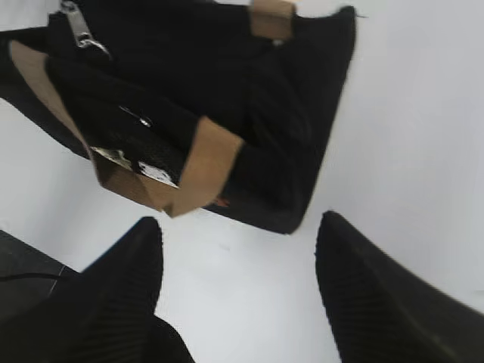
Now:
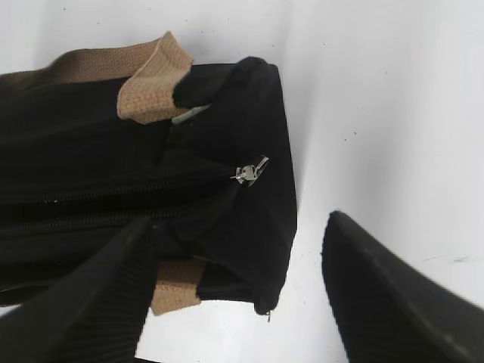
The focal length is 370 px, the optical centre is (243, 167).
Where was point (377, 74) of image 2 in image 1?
[440, 103]
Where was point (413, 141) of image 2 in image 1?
[460, 166]
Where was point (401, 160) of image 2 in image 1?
[446, 180]
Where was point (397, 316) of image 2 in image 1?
on the gripper
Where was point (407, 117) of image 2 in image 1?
[459, 145]
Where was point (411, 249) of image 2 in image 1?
[439, 267]
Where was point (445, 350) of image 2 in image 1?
on the gripper
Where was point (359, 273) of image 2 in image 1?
on the gripper
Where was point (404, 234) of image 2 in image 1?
[436, 250]
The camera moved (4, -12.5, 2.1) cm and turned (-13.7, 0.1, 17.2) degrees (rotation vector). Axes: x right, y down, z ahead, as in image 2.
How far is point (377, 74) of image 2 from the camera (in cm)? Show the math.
Match in image 1: (440, 103)
Lens distortion: small
Without the rotation = (440, 103) rotated by (13.7, -0.1, -17.2) degrees = (414, -56)
Shift in y = -56 − 74 = -130 px
Pixels from centre = -56 − 167 = -223 px
Depth = (focal length × move down − pixels from centre × move ahead) ÷ shift = (370 × (-12.5) − (-223) × 2.1) ÷ (-130) = (-4625 − (-468.3)) ÷ (-130) = -4156.7 ÷ (-130) = 32.0 cm
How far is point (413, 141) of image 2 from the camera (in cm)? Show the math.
Match in image 1: (460, 166)
Lens distortion: small
Without the rotation = (460, 166) rotated by (13.7, -0.1, -17.2) degrees = (446, 9)
Shift in y = 9 − 141 = -132 px
Pixels from centre = 9 − 167 = -158 px
Depth = (focal length × move down − pixels from centre × move ahead) ÷ shift = (370 × (-12.5) − (-158) × 2.1) ÷ (-132) = (-4625 − (-331.8)) ÷ (-132) = -4293.2 ÷ (-132) = 32.5 cm
